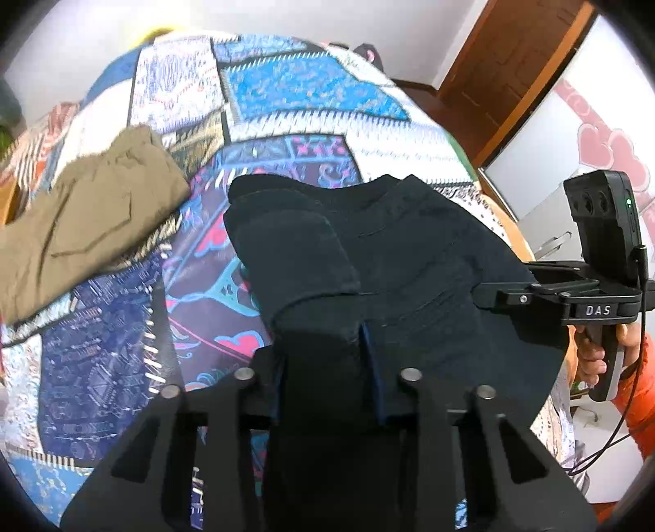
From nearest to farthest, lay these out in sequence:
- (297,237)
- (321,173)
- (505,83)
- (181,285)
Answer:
(297,237) → (181,285) → (321,173) → (505,83)

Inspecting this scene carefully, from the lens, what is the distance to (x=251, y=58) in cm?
35.5

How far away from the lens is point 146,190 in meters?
0.197

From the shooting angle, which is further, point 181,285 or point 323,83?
point 323,83

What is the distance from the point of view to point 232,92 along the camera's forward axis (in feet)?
1.053

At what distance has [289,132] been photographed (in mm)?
230

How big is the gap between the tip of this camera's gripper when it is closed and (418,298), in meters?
0.070

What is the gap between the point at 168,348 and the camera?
0.132 meters

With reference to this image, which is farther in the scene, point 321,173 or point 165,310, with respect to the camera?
point 321,173

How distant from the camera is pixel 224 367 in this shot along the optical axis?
13.5cm

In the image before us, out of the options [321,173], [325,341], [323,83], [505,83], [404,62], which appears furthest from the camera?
[404,62]

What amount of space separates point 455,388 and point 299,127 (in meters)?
0.261

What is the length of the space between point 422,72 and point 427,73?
0.064 m

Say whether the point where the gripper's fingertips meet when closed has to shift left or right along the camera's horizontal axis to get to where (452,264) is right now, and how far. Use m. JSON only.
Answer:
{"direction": "right", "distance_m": 0.094}

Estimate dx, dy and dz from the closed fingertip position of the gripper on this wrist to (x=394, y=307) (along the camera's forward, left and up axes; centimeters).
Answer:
(2.8, -4.3, 0.6)

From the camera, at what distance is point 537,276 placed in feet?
0.557

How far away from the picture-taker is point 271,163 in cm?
21.2

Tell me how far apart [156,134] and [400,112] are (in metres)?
0.361

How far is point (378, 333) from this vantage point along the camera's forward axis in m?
0.102

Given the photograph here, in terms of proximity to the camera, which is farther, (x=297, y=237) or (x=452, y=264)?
(x=452, y=264)

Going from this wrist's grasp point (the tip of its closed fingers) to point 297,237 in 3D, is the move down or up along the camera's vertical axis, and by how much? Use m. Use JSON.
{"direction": "up", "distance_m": 0.048}

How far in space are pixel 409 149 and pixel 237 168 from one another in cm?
23.1

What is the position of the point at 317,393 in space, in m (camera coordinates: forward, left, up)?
(0.095, 0.004, -0.054)

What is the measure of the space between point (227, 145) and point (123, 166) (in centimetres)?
14.1

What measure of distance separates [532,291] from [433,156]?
265mm

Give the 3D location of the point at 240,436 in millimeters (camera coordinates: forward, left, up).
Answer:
(52, 23, -46)

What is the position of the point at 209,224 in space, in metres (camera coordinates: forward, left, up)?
(0.178, 0.092, 0.031)
